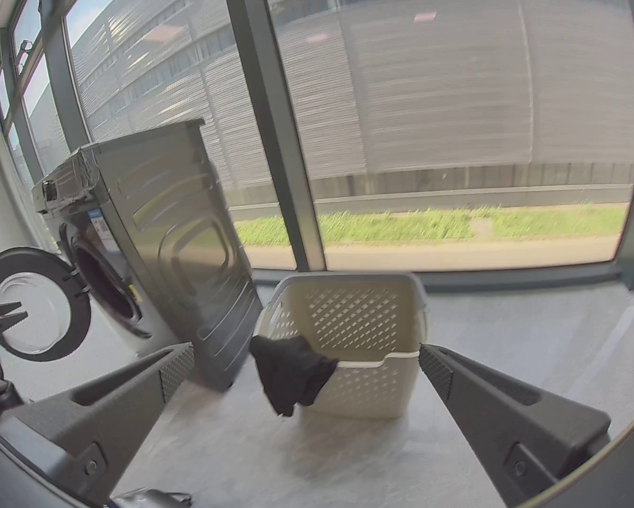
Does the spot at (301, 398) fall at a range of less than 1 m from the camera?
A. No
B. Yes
B. Yes
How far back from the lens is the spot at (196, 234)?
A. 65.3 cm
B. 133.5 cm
A. 65.3 cm
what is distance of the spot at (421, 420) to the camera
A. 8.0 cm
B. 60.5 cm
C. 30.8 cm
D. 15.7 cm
B. 60.5 cm
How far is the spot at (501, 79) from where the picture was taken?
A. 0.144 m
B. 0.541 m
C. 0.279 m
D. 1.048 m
B. 0.541 m
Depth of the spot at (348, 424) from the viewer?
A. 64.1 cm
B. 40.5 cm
A. 64.1 cm
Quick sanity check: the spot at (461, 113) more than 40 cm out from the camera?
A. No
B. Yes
B. Yes
